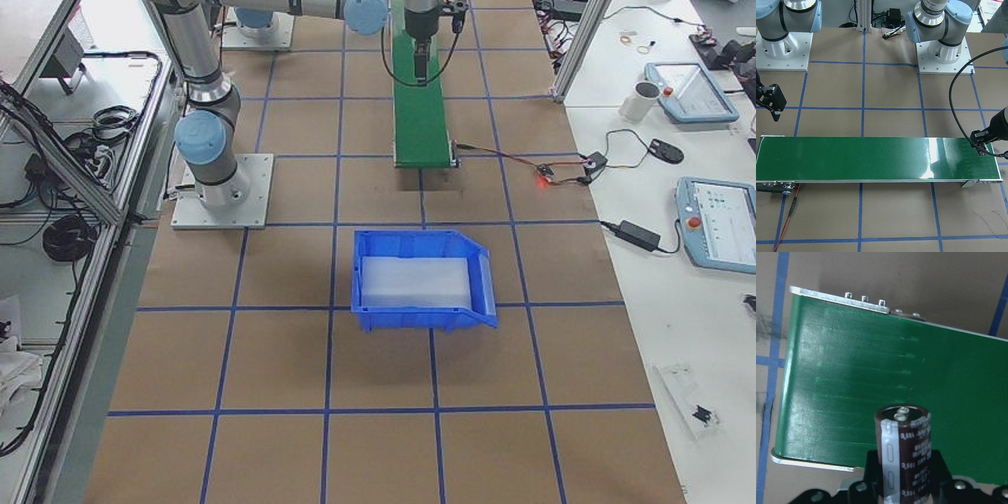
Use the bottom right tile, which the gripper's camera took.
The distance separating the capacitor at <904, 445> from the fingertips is 4 centimetres.
